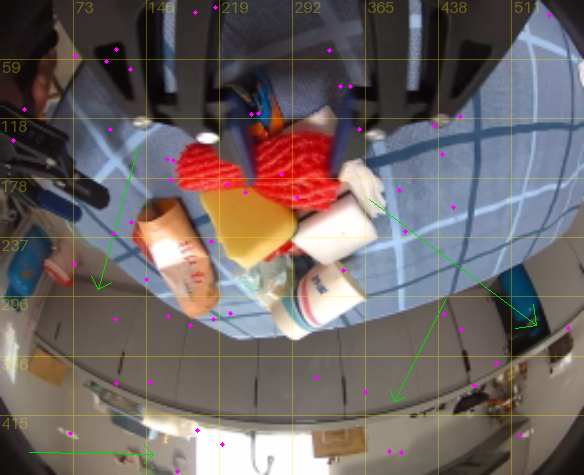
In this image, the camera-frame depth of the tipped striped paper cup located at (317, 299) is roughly 20.4 cm.
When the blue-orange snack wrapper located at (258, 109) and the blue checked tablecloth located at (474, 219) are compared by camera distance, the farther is the blue checked tablecloth.
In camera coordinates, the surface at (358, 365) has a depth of 100.8 cm.
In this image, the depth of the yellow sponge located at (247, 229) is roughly 14.2 cm.
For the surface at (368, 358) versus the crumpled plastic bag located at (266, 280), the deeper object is the surface at (368, 358).
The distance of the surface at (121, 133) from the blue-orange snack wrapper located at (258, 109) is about 13.0 cm.
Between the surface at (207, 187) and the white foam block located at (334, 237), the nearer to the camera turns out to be the surface at (207, 187).
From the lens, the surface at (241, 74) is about 11.8 cm away.
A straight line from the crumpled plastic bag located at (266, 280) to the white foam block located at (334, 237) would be 8.8 cm long.
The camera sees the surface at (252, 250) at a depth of 14.6 cm.
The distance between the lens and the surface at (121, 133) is 13.6 cm.
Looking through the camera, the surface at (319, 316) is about 20.8 cm away.
